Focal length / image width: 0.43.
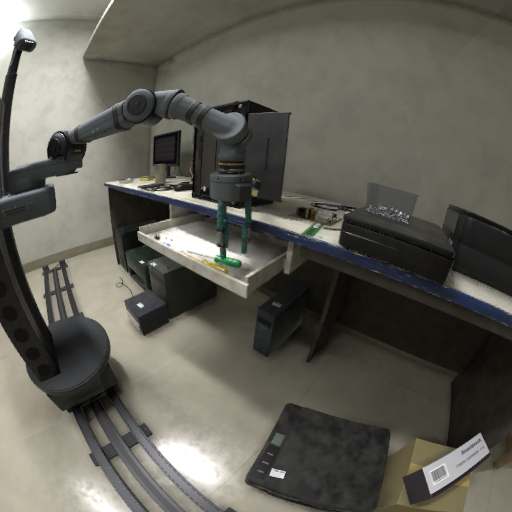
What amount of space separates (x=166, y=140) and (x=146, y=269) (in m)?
1.036

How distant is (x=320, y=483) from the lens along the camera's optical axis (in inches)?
14.75

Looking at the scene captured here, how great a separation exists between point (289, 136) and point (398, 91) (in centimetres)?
67.3

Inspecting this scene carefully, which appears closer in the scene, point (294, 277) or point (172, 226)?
point (172, 226)

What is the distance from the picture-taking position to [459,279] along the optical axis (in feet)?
1.112

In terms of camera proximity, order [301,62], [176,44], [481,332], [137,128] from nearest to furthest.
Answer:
1. [481,332]
2. [301,62]
3. [176,44]
4. [137,128]

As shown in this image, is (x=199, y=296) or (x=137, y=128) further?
(x=137, y=128)

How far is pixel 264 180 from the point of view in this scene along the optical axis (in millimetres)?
594

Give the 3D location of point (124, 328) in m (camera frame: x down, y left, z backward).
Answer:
(0.433, 0.785, -1.096)

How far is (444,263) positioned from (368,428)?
656 mm

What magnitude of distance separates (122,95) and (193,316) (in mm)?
2345

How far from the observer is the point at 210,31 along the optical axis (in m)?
1.106

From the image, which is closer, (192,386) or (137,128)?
(192,386)

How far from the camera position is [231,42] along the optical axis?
1.103m

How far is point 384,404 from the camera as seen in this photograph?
2.483 feet

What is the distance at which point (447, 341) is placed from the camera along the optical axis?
0.773 meters

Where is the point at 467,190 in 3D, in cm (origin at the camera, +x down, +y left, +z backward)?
(-29.7, -96.0, -63.1)

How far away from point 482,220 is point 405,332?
2.688ft

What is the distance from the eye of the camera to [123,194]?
160.1cm

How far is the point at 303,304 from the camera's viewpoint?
3.946 feet

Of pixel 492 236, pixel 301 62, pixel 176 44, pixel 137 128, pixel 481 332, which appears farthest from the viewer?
pixel 137 128

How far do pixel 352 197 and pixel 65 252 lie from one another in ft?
8.559

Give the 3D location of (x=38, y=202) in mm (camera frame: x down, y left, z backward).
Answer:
(-147, 600, -377)
